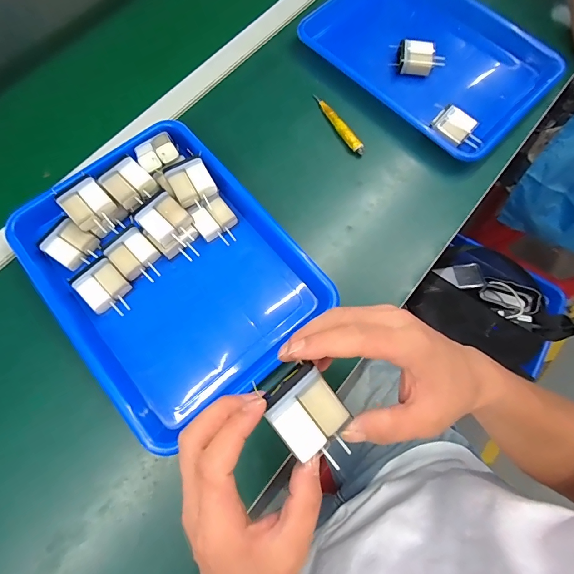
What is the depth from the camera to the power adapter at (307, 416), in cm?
25.2
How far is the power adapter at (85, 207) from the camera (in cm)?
41.1
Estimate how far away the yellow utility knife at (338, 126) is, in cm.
50.9
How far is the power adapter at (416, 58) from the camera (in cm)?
53.3
